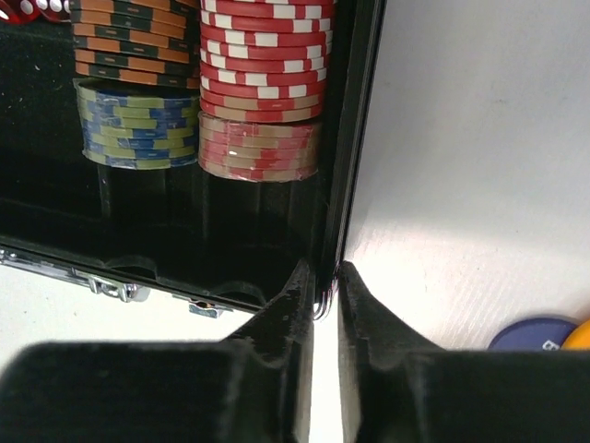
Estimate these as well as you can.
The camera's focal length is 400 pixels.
is pixel (62, 83) further away than 7 centimeters from cam
Reply YES or NO. -> YES.
how far between pixel (64, 253) and pixel (217, 63)
Give it in centimetres. -> 10.3 centimeters.
Which object, pixel (217, 63) or pixel (5, 82), has more distance to the camera? -> Pixel (5, 82).
How far is pixel (29, 20) to pixel (62, 83)? Give it in centimetres. -> 2.4 centimeters.
How far from pixel (159, 332) is pixel (241, 115)? Give it in centimetres. -> 15.8 centimeters.
